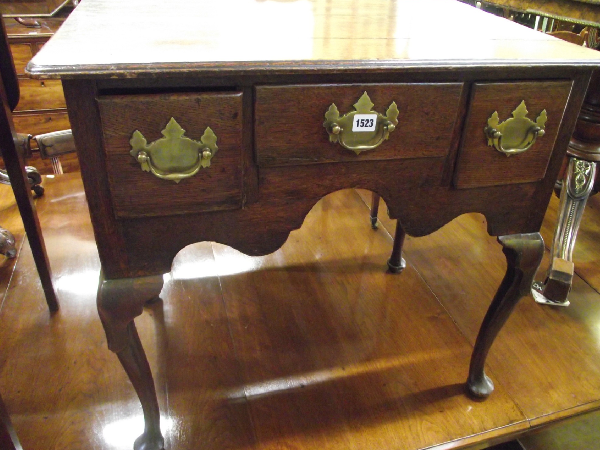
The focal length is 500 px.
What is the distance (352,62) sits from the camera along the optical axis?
60 cm

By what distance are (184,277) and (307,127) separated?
746mm

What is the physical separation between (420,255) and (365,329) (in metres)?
0.36

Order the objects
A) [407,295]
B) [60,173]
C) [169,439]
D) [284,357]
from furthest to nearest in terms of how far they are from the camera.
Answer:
[60,173] > [407,295] > [284,357] > [169,439]

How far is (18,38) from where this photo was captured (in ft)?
5.36

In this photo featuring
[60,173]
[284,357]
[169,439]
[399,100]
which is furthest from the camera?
[60,173]

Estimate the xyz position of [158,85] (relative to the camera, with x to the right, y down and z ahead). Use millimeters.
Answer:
(-160, -157, 567)

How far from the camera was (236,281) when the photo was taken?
49.7 inches

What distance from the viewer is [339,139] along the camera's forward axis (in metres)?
0.65

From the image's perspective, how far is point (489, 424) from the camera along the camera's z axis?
0.93 meters

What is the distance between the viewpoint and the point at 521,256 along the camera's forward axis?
81 cm

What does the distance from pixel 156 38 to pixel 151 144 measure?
0.17 m

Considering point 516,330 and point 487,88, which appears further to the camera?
point 516,330

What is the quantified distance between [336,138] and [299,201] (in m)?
0.11

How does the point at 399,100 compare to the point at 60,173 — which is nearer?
the point at 399,100

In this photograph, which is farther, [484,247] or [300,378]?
[484,247]

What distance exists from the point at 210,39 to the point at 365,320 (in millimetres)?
727

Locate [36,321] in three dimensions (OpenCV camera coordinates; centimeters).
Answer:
(-58, 21, 110)

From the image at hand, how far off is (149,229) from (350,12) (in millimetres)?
569

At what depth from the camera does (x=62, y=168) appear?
6.42ft

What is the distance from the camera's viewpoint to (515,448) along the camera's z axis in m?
1.02

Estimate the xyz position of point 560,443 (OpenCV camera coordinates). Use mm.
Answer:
(527, 443, 1012)

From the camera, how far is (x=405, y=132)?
67 centimetres
